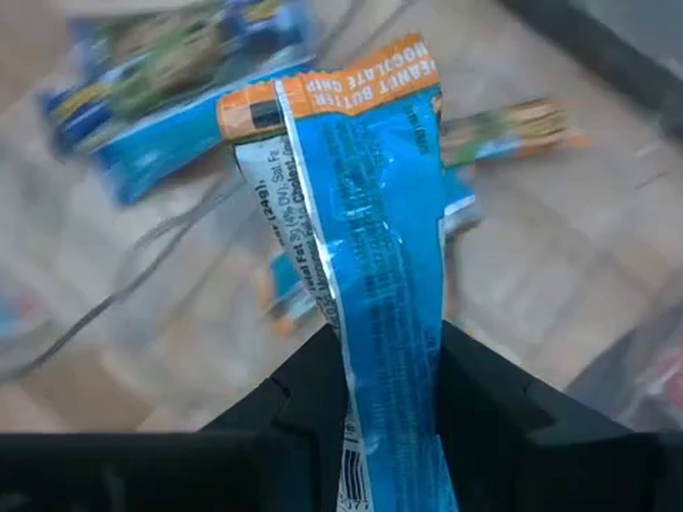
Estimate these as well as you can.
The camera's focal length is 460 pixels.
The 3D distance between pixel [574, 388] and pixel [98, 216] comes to 28.0cm.
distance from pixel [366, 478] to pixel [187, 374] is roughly 17.8cm
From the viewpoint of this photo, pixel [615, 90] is 29.5cm away.
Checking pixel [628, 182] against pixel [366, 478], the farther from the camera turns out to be pixel [628, 182].
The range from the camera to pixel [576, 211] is 27.4cm.
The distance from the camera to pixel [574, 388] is 25.0cm.
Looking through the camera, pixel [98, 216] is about 25.9cm away.
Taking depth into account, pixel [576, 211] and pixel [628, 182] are 4.0cm apart.
